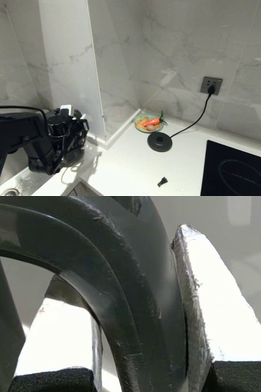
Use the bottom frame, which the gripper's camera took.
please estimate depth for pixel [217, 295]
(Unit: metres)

about 0.09 m

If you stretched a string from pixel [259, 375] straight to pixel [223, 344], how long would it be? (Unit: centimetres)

about 1 cm

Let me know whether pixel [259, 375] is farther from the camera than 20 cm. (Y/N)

N

